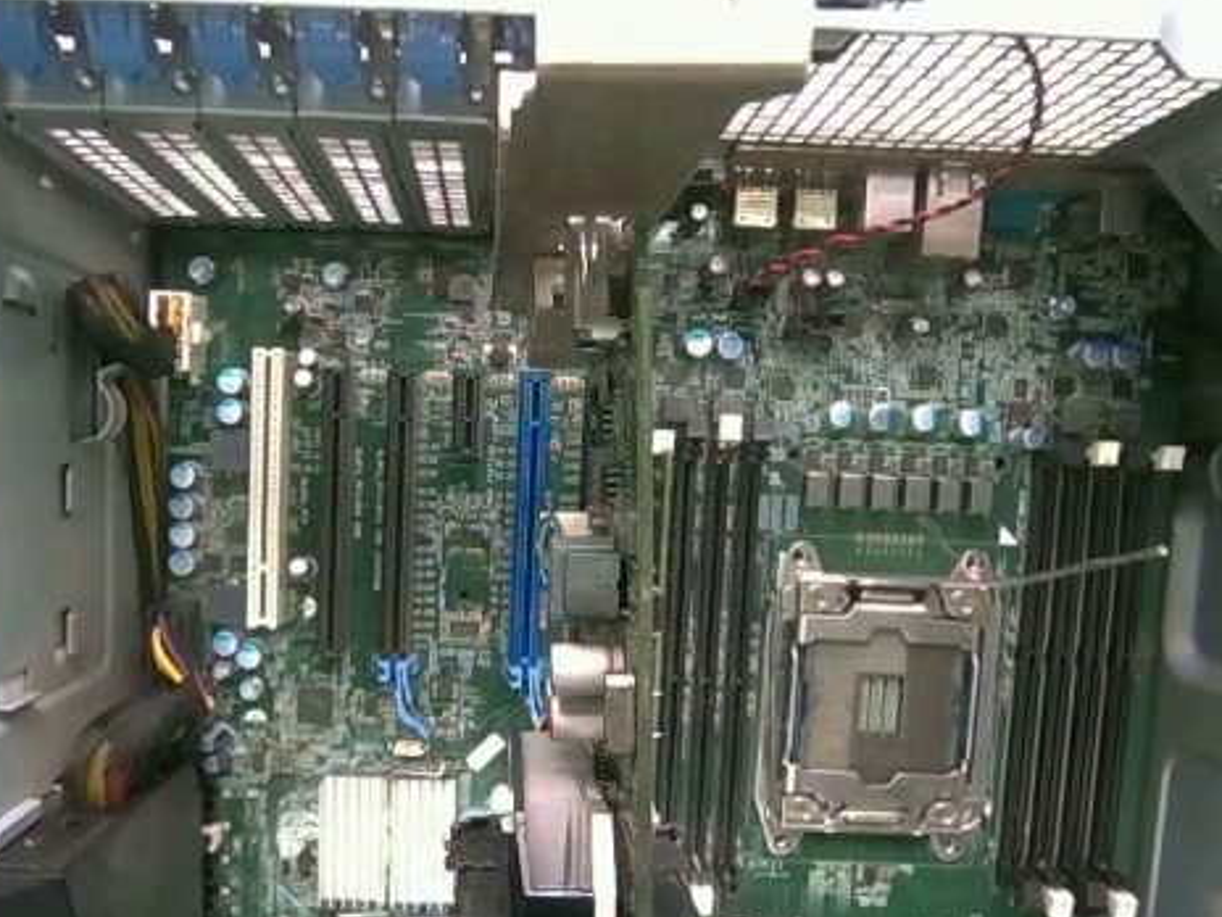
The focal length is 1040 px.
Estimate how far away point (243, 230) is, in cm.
32.1
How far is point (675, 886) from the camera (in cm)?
12.6
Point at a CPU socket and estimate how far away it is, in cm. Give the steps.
Pixel: (880, 667)
Edges: (870, 834), (885, 579)
Apparent span = sqrt((885 - 870)**2 + (834 - 579)**2) = 255 px
Actual span ~ 8.3 cm
Depth = focal length * actual span / apparent span = 1040 * 8.3 / 255 = 33.9 cm
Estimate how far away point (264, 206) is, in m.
0.29
